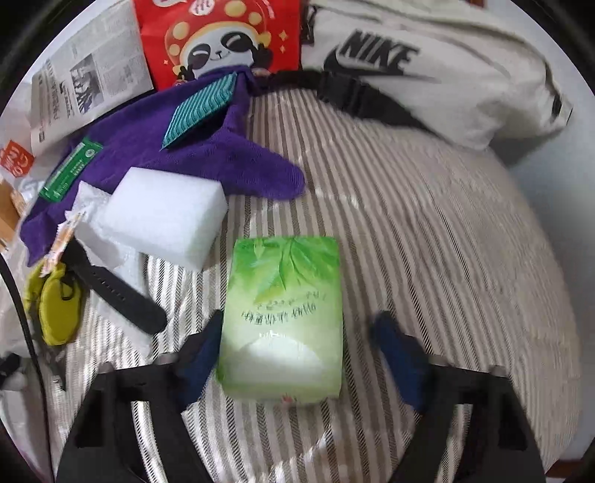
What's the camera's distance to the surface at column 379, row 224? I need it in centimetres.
14.8cm
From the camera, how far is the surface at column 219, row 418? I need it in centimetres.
9.2cm
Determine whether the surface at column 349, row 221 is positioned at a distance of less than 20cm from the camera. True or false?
true
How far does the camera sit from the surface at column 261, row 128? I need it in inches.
8.3in
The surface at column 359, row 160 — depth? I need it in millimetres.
181mm
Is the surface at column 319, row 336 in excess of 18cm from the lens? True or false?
false
